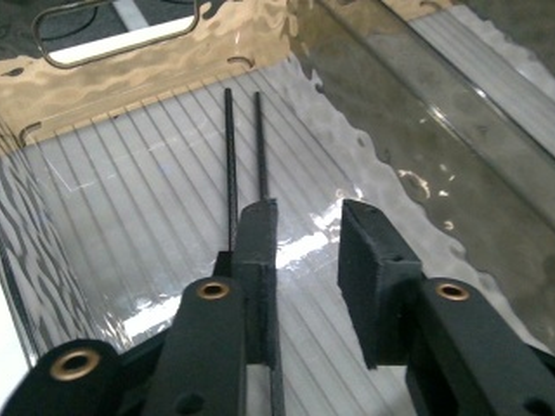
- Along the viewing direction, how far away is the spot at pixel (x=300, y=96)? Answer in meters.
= 0.22
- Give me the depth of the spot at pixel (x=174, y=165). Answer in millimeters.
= 209
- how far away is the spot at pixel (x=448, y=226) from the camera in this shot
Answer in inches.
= 7
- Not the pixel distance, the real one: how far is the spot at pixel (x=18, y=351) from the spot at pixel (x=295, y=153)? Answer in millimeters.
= 166
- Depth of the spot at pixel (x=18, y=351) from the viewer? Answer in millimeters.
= 159
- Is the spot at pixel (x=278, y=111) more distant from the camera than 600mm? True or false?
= False
